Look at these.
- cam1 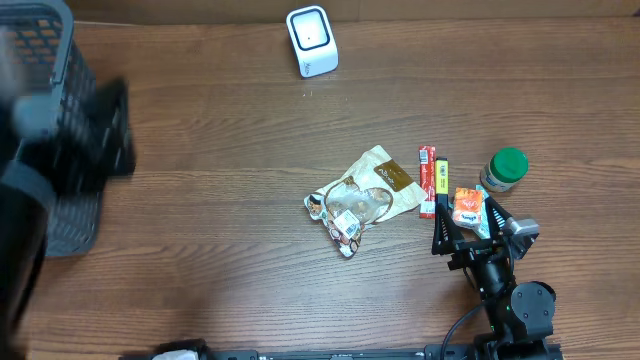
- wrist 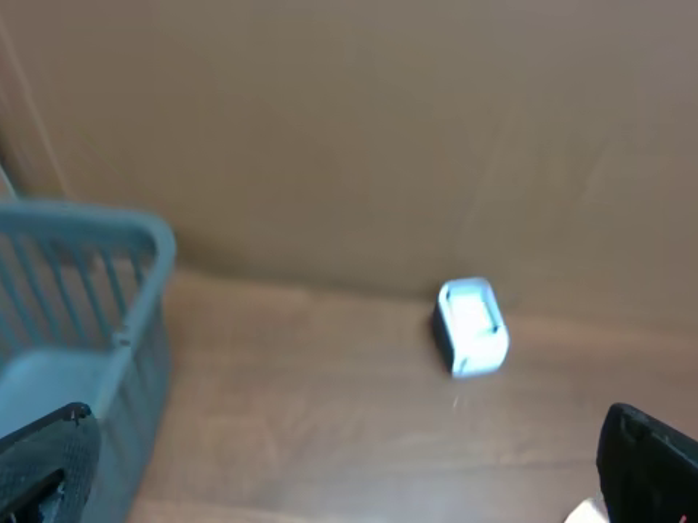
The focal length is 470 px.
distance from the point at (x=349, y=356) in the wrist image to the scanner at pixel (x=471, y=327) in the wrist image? 7.7 inches
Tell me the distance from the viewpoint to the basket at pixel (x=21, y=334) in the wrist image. 26.0 inches
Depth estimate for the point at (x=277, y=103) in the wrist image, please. 24.6 inches
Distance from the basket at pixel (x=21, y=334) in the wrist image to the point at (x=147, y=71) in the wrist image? 16.1 inches
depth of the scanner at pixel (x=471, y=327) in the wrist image 28.6 inches
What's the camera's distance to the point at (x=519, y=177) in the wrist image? 26.4 inches
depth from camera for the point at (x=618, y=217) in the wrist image 27.6 inches
